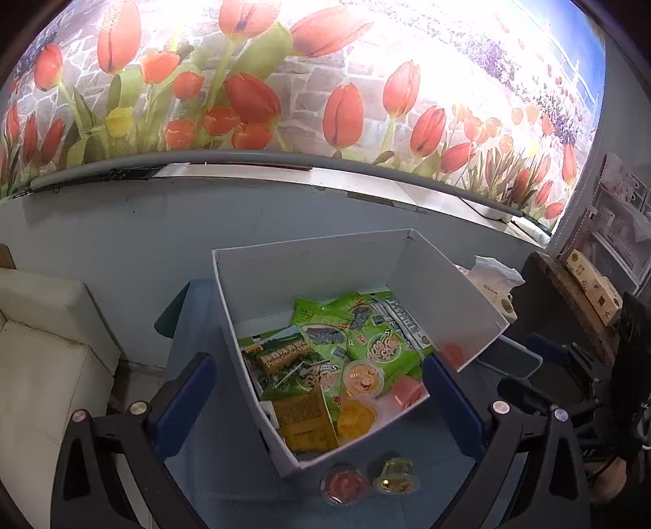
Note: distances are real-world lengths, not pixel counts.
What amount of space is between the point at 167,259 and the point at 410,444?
0.509 metres

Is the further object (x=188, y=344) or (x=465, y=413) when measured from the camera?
(x=188, y=344)

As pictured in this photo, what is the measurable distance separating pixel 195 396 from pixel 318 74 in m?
0.359

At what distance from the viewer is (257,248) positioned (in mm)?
251

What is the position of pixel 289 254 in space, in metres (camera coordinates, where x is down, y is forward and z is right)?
(-0.031, 0.275, -0.036)

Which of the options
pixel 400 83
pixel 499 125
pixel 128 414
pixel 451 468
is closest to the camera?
pixel 128 414

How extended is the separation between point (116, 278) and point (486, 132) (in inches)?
32.70

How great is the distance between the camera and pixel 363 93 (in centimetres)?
27.2

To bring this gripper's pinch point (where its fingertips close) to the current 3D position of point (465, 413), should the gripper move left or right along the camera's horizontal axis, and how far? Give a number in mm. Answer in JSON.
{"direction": "right", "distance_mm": 50}

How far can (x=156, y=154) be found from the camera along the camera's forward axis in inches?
10.13

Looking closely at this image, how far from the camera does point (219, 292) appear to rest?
191 millimetres

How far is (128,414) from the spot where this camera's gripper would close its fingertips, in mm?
99

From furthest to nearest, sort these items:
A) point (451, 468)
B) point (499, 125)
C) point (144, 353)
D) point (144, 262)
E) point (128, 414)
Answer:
point (144, 353)
point (144, 262)
point (499, 125)
point (451, 468)
point (128, 414)

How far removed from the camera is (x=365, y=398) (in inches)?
9.37

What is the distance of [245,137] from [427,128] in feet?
0.913

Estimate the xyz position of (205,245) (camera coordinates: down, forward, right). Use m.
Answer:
(-0.067, 0.422, -0.215)

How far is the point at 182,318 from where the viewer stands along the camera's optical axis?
0.982ft

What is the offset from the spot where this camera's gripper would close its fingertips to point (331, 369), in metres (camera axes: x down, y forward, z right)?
(0.058, 0.123, 0.010)

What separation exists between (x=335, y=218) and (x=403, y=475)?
1.285 feet

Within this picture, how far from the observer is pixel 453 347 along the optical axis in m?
0.313

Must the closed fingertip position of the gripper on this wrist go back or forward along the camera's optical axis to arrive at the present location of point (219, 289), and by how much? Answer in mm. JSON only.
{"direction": "forward", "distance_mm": 61}

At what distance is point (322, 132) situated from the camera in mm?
306

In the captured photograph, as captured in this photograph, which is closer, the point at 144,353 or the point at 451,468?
the point at 451,468

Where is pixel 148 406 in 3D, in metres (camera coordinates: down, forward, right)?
(0.043, 0.063, -0.060)

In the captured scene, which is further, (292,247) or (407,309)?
(407,309)

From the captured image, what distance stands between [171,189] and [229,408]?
0.346 meters

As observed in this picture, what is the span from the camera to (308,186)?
38.4 centimetres
